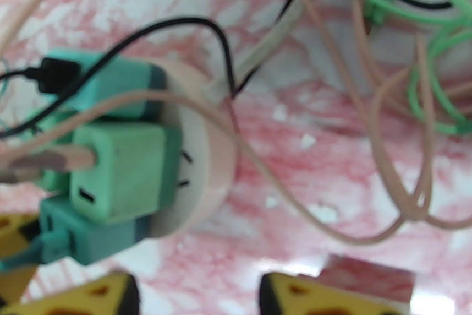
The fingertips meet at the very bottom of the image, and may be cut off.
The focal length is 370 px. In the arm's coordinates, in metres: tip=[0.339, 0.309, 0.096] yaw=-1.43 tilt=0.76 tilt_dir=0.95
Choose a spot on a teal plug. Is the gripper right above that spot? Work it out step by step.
Teal plug: at (92, 242)
Where the gripper would land: (314, 214)
Gap right in the image ≈ -0.078 m
Gap up in the image ≈ -0.008 m
Image right, in the arm's axes = (cos(yaw), sin(yaw)) = (cos(-1.43), sin(-1.43)) = (0.140, -0.990)
Image up, in the arm's axes = (-sin(yaw), cos(yaw)) = (0.990, 0.140)
Move = gap right × image right + gap up × image up = -0.078 × (0.140, -0.990) + (-0.008) × (0.990, 0.140) = (-0.019, 0.076) m
Goal = tip + move = (0.339, 0.309) + (-0.019, 0.076) = (0.320, 0.385) m
Length of the move = √((-0.019)² + 0.076²) = 0.078 m
Lined up (within 0.02 m)? 0.078 ≥ 0.02, so no
